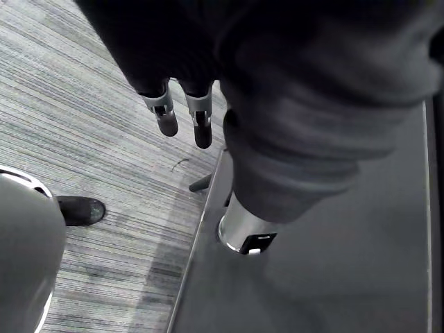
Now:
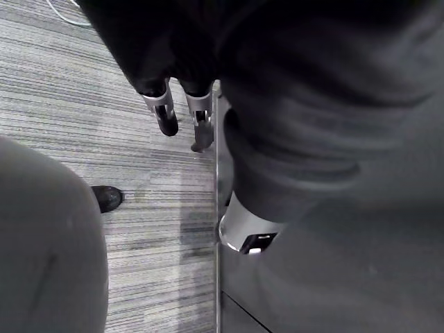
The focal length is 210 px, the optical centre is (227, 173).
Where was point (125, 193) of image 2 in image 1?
[109, 213]
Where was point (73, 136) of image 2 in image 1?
[82, 147]
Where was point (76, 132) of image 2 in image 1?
[86, 144]
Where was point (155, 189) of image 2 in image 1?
[140, 217]
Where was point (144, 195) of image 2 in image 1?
[127, 221]
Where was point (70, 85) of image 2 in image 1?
[98, 104]
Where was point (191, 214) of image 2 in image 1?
[167, 254]
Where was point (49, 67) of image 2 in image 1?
[86, 84]
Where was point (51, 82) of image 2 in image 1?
[83, 96]
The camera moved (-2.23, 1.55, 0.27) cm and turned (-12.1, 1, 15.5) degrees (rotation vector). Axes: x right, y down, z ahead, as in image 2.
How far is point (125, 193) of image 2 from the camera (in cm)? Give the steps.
In image 1: (109, 213)
Lens distortion: small
Corrected for the turn = (109, 213) rotated by (12.1, -1, -15.5) degrees = (117, 199)
Shift in x = 117 − 125 = -8 px, too small to triangulate
Depth by eye ≈ 53.5 cm
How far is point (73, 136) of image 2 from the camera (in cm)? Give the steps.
In image 1: (82, 147)
Lens distortion: small
Corrected for the turn = (82, 147) rotated by (12.1, -1, -15.5) degrees = (64, 143)
Shift in x = 64 − 73 = -9 px, too small to triangulate
Depth by eye ≈ 49.2 cm
